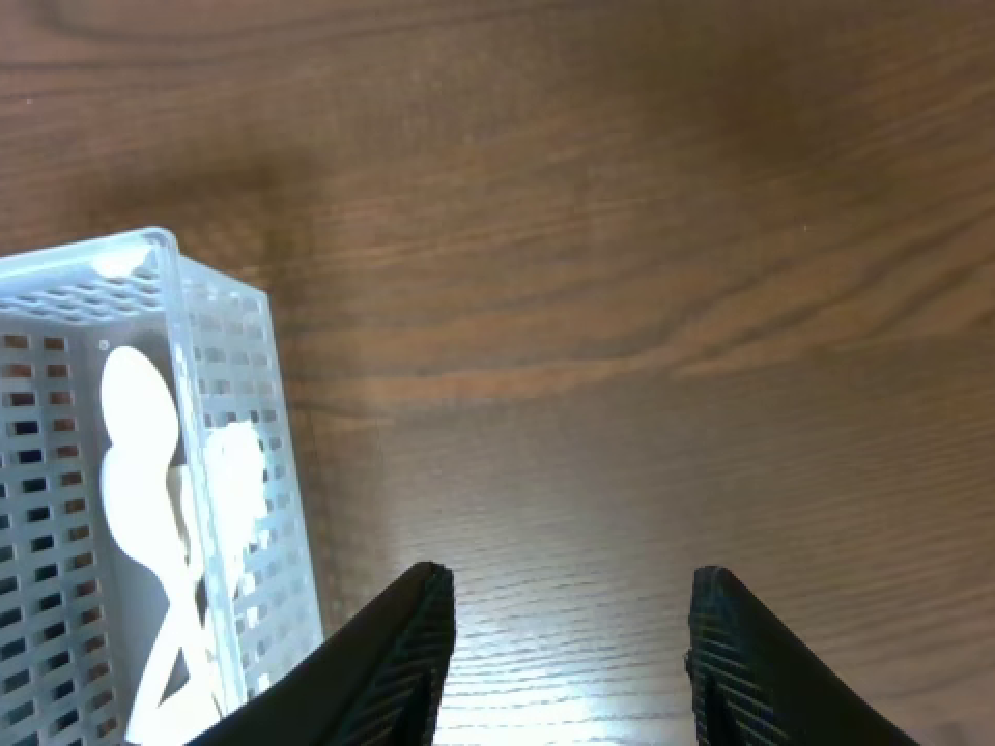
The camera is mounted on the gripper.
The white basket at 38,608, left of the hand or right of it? left
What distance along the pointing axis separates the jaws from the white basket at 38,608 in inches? 6.0
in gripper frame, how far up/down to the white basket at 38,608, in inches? 5.9 down
